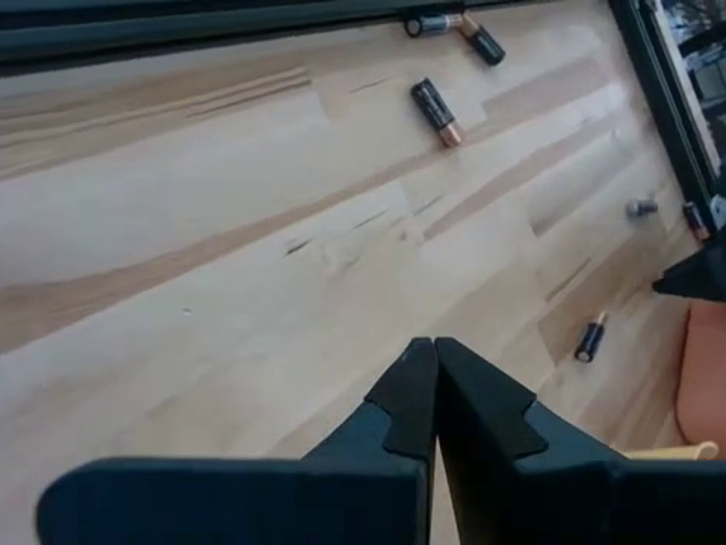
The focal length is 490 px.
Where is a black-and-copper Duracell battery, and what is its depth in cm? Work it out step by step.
Position in the image: (427, 97)
Endpoints: (418, 84), (457, 144)
Size in the image = √((457 − 418)² + (144 − 84)²) = 72 px
Physical size ≈ 4.7 cm
Distance = focal length × physical size / size in the image = 490 × 4.7 / 72 = 32.0 cm
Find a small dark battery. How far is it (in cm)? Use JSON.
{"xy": [430, 24], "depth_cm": 33.9}
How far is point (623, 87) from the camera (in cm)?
55.4
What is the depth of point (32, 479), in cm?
16.9
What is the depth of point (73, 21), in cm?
19.2
